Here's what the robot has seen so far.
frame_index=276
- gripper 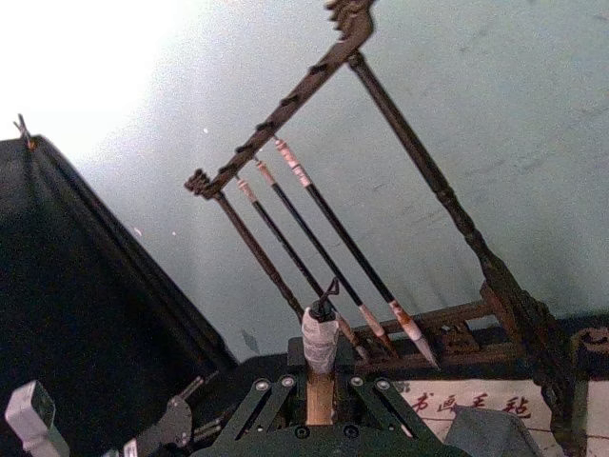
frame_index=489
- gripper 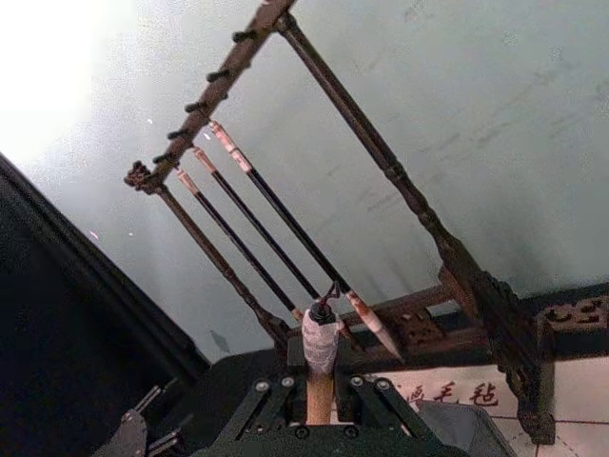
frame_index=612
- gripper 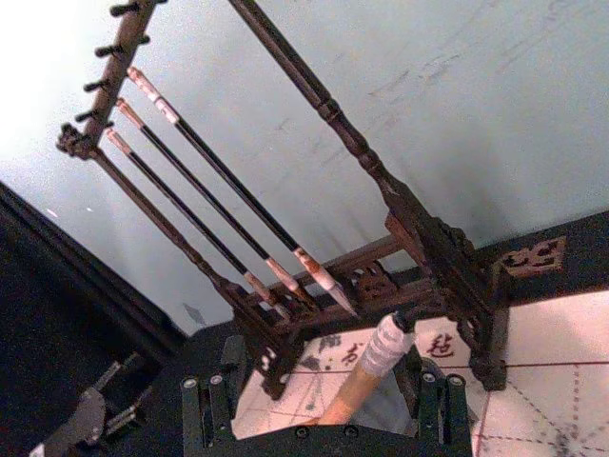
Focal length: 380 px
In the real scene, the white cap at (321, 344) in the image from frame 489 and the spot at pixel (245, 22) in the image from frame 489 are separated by 0.365 metres, point to point.
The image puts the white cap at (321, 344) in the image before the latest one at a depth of 0.140 metres.
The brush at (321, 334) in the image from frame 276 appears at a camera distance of 0.136 metres.
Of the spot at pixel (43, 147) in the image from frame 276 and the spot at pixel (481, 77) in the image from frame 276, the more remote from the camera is the spot at pixel (43, 147) in the image from frame 276.
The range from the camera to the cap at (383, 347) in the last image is 0.147 metres.
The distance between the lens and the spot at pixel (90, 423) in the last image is 0.405 metres.
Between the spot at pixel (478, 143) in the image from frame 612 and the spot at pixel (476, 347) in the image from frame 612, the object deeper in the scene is the spot at pixel (478, 143) in the image from frame 612.
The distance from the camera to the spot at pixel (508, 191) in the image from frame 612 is 0.331 metres.
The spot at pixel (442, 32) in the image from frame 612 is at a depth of 0.276 metres.
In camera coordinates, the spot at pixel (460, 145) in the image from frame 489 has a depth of 0.338 metres.
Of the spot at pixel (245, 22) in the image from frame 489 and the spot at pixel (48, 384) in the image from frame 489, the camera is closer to the spot at pixel (245, 22) in the image from frame 489.
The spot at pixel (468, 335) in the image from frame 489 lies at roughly 0.301 metres from the camera.
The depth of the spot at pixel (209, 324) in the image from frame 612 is 0.902 metres.
